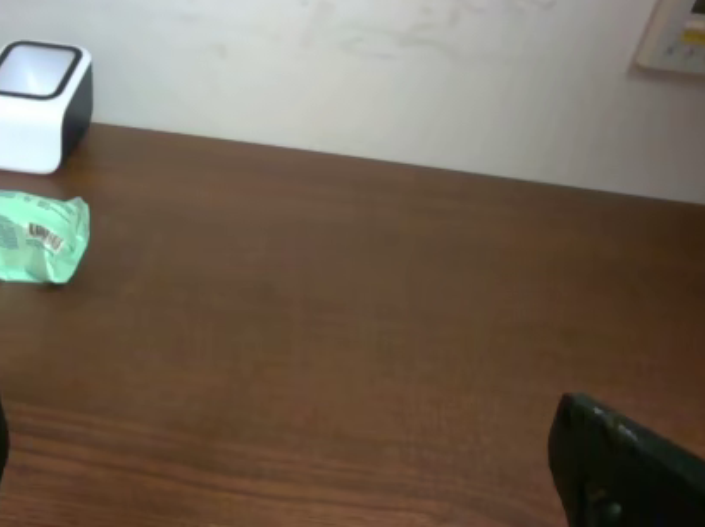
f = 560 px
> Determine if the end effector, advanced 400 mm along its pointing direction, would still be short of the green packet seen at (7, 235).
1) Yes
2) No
2)
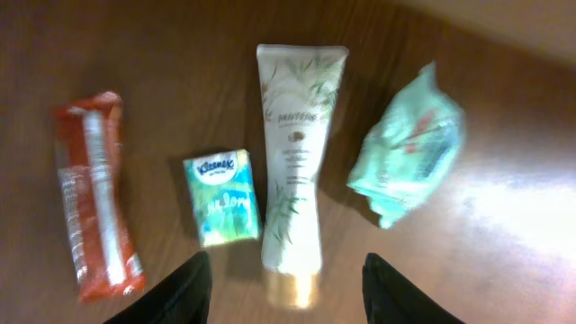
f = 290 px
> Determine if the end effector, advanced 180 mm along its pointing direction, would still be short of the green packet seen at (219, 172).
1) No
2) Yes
1)
